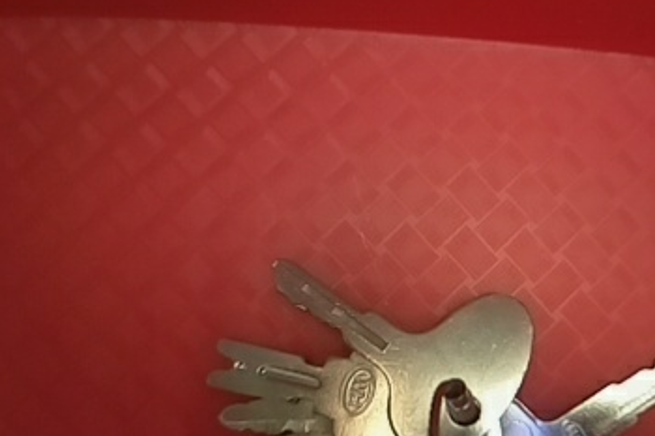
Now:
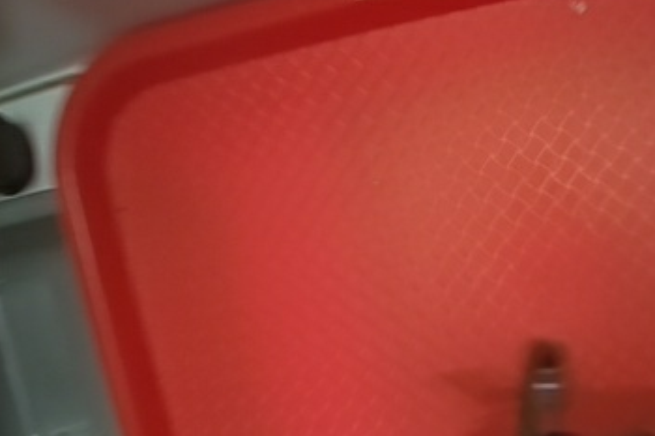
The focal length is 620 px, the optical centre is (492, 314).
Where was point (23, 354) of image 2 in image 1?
out of view
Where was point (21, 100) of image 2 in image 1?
out of view
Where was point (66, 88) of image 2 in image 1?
out of view
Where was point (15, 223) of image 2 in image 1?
out of view
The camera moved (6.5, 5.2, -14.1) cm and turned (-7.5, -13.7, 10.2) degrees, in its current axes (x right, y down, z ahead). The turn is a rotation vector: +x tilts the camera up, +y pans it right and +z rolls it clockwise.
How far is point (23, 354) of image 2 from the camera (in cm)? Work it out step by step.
In image 1: out of view, so can't triangulate
Depth ~ 30.9 cm
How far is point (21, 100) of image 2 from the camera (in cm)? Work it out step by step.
In image 1: out of view, so can't triangulate
Depth ~ 28.0 cm
